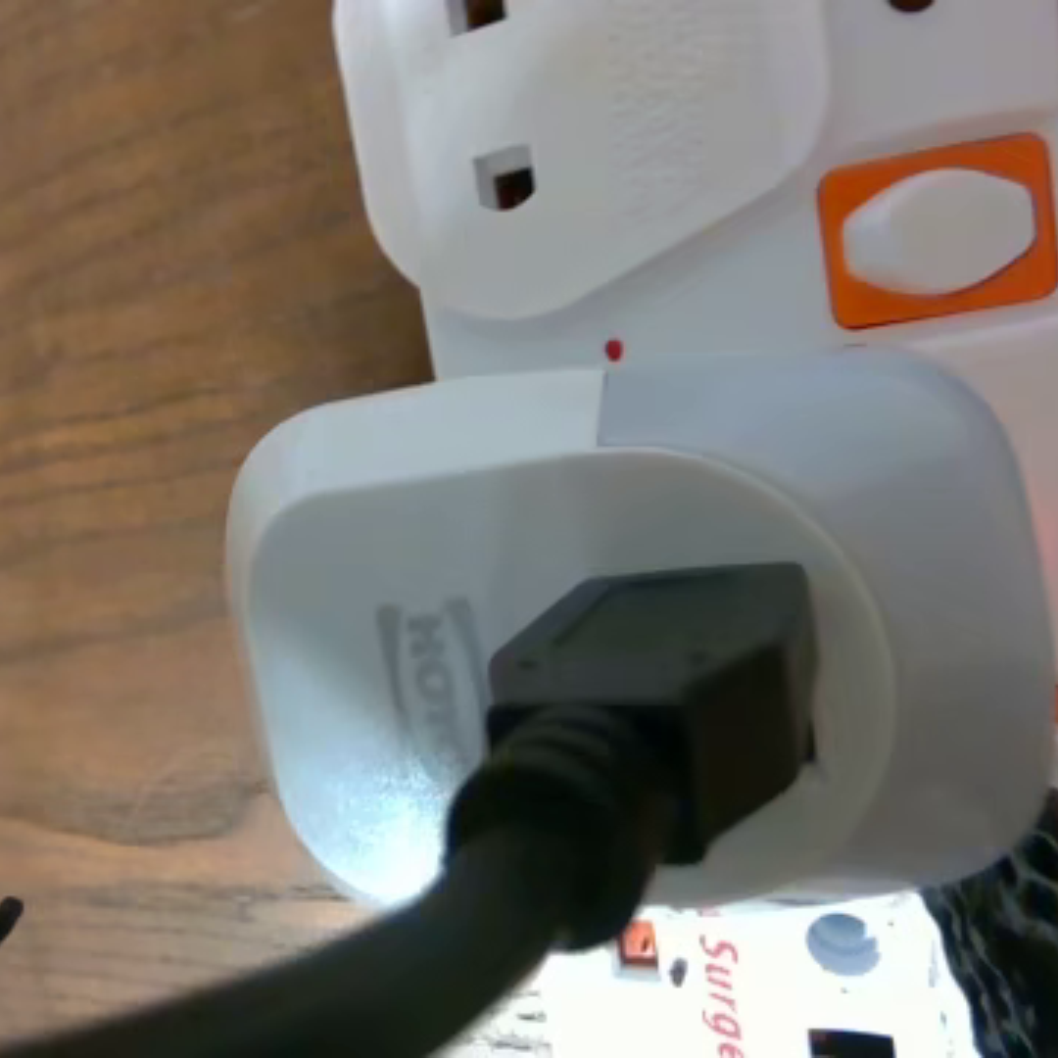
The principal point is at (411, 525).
Q: I need the 3D location of the orange switch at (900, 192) in the camera's coordinate frame (x right, y down, z forward). What is it in m?
A: [0.046, -0.032, 0.090]
Q: Where is the white adapter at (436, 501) located with respect to the camera? Answer as x, y, z in m, with axes x right, y down, z forward.
A: [0.002, -0.002, 0.079]
